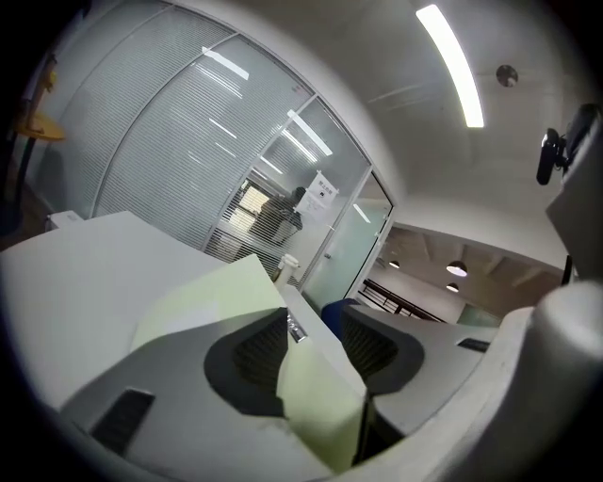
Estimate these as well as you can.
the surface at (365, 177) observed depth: 1.62 m.
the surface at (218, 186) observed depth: 0.94 m.
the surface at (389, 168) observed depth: 1.82 m.
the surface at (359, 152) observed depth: 1.50 m.
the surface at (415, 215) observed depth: 2.02 m.
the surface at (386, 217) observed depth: 2.16 m.
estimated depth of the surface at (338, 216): 1.61 m.
